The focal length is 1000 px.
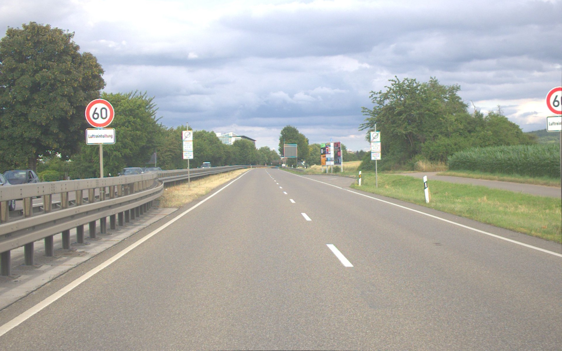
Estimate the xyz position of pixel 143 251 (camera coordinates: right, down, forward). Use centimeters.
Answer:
(-230, 134, 1707)

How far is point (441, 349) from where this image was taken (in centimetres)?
823

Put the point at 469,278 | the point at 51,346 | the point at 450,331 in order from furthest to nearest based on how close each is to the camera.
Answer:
1. the point at 469,278
2. the point at 450,331
3. the point at 51,346

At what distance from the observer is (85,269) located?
14055 mm

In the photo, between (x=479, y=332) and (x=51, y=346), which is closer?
(x=51, y=346)

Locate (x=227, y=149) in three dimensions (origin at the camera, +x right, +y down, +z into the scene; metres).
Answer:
(-3.07, -1.34, 60.15)

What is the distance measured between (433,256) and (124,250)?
5.22 m

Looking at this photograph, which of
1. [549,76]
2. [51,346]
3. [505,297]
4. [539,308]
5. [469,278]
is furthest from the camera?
[549,76]

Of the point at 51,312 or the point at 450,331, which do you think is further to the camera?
the point at 51,312

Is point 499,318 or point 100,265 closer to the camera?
point 499,318

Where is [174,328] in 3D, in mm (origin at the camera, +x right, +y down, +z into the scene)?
(-955, 1428, 9182)

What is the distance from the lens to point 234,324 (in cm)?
931

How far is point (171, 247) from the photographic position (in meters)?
17.8

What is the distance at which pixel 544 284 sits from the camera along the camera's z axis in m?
12.5

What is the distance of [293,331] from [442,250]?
879 centimetres

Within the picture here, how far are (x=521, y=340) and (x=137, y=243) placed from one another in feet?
35.5

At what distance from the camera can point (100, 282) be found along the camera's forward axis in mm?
12607

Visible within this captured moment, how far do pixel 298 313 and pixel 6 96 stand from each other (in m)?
72.5

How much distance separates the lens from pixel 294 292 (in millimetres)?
11719

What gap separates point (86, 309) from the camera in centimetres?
1040

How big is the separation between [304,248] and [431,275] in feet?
14.5

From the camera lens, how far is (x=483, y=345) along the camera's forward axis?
8.40 meters

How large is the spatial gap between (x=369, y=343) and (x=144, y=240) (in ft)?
36.5
